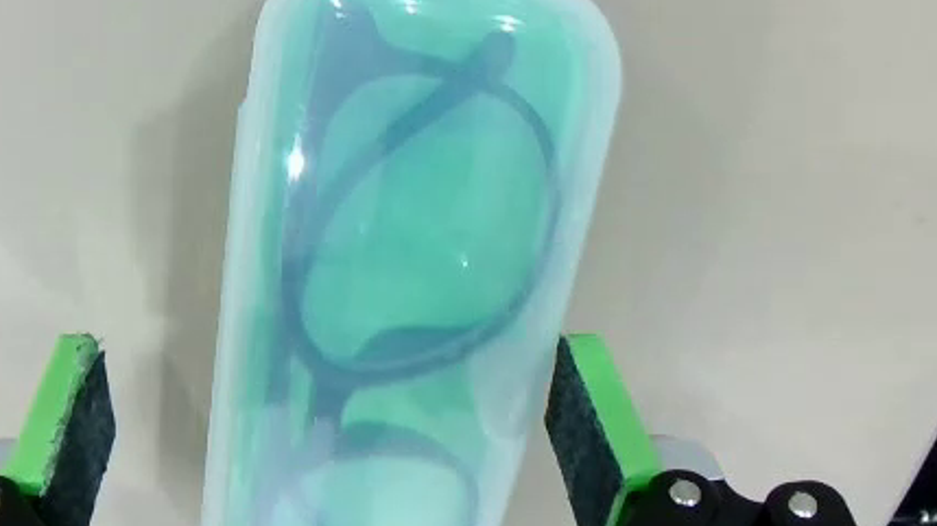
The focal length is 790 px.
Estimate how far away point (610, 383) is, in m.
0.120
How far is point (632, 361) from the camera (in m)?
0.168
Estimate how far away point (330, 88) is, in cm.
12.7
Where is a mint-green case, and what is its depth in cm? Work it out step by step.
Pixel: (422, 269)
Edges: (224, 268), (561, 331)
Apparent size = √((561 - 224)² + (331 - 268)²) = 343 px
Real size ≈ 6.5 cm
Distance = focal length · real size / apparent size = 790 · 6.5 / 343 = 15.0 cm
